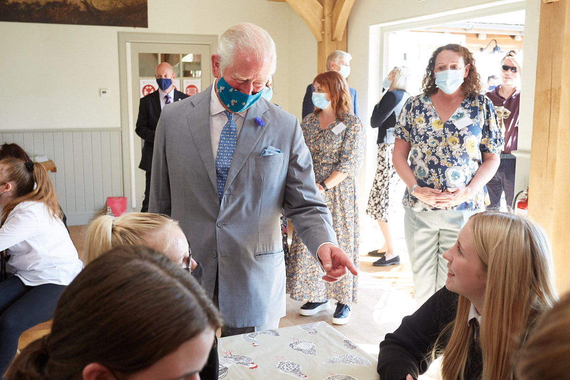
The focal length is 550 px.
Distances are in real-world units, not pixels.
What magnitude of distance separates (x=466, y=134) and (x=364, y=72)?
2.72 metres

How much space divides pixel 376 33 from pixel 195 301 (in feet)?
15.4

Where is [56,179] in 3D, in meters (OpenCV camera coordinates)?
(-2.60, -0.12, 6.28)

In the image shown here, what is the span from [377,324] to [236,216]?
207 centimetres

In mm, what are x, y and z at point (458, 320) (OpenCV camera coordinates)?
(454, 340, 1454)

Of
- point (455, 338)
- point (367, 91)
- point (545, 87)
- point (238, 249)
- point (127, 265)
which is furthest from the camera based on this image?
point (367, 91)

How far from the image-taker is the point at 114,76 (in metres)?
6.38

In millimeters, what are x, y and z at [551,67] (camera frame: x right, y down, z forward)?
(1483, -684, 3067)

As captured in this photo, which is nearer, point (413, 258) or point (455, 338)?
point (455, 338)

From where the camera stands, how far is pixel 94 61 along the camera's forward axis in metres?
6.28

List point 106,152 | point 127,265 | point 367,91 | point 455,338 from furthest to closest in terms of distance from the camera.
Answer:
point 106,152, point 367,91, point 455,338, point 127,265

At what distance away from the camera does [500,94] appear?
4.25 m

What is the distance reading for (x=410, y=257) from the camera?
114 inches

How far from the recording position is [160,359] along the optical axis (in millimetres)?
801

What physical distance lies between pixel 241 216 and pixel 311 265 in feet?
5.91

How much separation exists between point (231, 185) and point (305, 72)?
5015 mm

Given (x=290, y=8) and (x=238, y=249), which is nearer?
(x=238, y=249)

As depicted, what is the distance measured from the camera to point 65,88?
622cm

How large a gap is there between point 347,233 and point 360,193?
2.11 m

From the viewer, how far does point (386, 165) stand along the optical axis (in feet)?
15.0

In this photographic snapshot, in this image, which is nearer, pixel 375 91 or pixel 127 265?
pixel 127 265

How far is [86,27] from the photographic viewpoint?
6.19m

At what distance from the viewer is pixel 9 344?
2387mm
